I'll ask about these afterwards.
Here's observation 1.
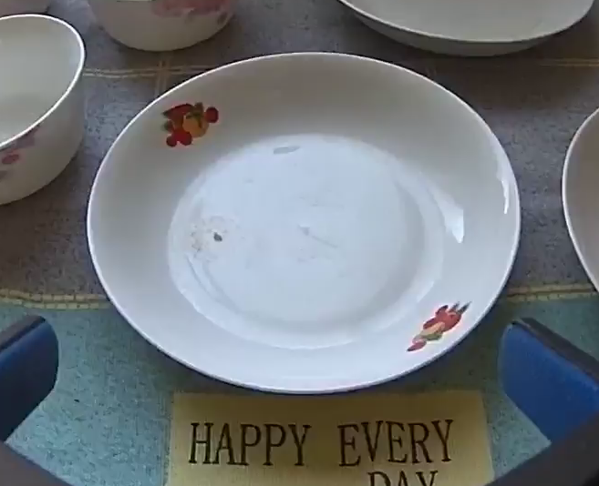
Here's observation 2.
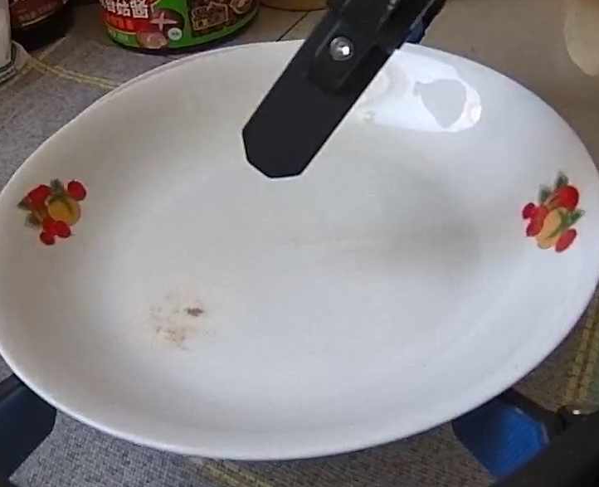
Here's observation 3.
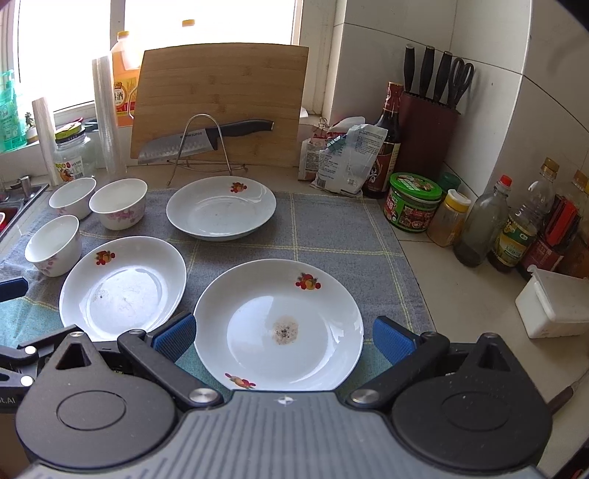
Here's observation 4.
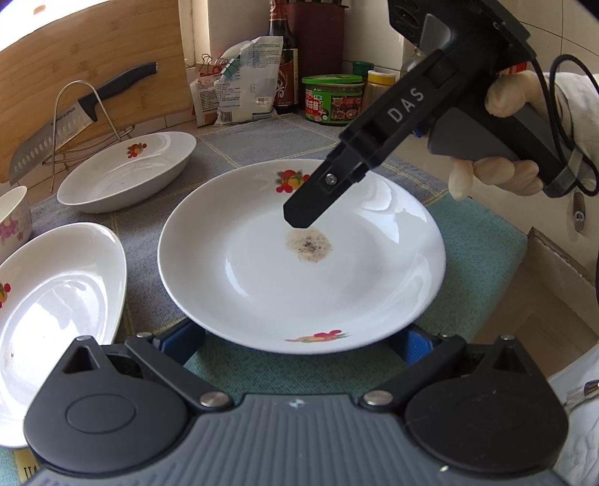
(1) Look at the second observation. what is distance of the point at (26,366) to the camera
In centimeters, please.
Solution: 12.0
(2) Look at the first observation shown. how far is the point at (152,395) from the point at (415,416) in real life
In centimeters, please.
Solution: 10.2
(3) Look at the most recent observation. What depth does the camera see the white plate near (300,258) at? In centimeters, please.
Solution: 18.7
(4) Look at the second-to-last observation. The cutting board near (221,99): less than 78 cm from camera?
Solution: Yes.
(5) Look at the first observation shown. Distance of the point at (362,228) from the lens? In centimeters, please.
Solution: 30.2
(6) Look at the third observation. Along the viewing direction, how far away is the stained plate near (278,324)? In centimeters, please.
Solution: 30.7
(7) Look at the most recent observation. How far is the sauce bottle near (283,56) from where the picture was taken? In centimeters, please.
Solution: 39.2
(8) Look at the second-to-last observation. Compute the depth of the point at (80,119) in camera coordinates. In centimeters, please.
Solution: 53.6
